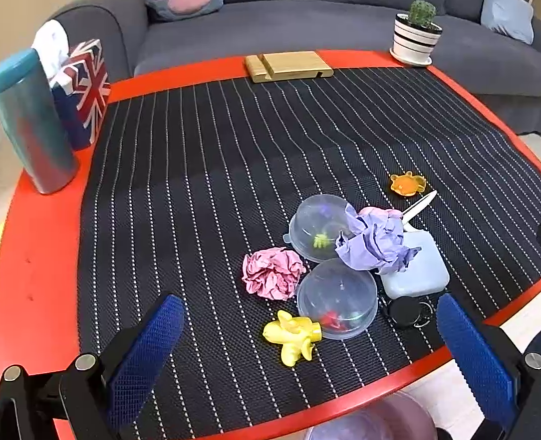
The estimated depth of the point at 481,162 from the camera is 32.4 cm.
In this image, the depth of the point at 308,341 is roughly 18.0 cm.
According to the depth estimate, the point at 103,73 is 39.7 cm from the camera.
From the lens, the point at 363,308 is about 19.6 cm away.
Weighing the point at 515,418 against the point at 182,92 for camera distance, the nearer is the point at 515,418.
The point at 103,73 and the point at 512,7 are 175.8 cm apart.
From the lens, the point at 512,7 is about 90.0 cm away.
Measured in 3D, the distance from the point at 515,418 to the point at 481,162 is 37.4 cm.
